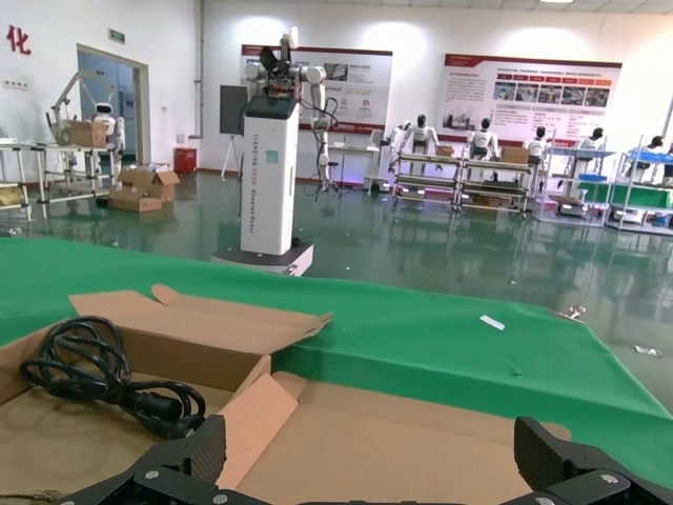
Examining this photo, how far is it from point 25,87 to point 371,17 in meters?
4.642

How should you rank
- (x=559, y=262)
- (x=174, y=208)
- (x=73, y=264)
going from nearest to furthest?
(x=73, y=264) → (x=559, y=262) → (x=174, y=208)

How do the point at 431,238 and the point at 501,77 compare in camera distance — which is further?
the point at 501,77

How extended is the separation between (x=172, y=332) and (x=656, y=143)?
6.496 m

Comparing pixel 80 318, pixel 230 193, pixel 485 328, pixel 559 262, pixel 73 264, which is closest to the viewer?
pixel 80 318

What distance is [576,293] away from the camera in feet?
10.323

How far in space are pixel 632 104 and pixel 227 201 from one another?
5826mm

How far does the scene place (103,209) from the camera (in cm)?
468.2

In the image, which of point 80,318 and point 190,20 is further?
point 190,20

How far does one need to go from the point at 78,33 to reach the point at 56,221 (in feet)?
8.602

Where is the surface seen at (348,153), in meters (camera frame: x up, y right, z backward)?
(1.612, 0.155, -6.527)

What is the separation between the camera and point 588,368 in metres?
0.546

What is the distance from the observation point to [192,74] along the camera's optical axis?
6.788 m

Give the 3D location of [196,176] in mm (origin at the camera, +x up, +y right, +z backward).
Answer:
(1335, -2418, -6970)

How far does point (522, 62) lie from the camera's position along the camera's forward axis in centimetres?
593.2

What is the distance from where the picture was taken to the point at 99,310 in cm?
53.4

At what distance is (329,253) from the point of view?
144.78 inches

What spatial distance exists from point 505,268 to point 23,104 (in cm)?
540.6

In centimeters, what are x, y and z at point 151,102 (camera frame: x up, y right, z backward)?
(231.4, -283.6, -620.8)

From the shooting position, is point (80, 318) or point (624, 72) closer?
point (80, 318)

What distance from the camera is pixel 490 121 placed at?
244.30 inches

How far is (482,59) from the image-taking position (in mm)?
6033

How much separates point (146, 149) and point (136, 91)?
856 mm
